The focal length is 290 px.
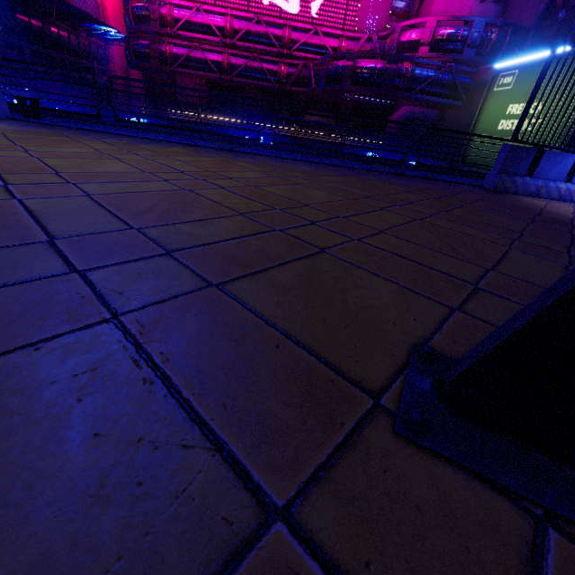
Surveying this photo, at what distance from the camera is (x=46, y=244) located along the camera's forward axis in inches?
60.3

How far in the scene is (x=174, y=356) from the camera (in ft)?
3.18

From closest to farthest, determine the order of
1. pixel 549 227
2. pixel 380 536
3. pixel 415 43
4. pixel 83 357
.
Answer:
1. pixel 380 536
2. pixel 83 357
3. pixel 549 227
4. pixel 415 43

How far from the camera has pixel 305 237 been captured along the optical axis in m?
2.18

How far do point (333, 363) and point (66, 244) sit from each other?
1.54 metres

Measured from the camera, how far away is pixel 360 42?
25.0 meters

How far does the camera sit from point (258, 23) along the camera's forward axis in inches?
987

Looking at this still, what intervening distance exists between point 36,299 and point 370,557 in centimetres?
136

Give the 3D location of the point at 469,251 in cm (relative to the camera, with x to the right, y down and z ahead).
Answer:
(153, -31, 244)

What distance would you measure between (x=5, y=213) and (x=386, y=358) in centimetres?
238

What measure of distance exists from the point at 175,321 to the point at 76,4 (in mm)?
48805

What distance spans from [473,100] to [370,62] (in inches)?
304

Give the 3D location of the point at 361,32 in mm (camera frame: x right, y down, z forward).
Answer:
(6732, -23160, 26308)

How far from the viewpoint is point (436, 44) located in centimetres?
2015

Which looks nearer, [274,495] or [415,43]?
[274,495]

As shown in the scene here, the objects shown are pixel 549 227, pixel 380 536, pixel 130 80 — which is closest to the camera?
pixel 380 536

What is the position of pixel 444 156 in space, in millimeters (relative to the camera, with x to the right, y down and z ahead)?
(12525, -10500, 23170)

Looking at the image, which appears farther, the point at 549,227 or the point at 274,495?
the point at 549,227

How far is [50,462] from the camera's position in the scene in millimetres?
646

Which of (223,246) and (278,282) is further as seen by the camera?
(223,246)

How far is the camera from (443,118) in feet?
78.2

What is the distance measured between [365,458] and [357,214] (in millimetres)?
2654

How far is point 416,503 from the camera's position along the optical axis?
0.67 m
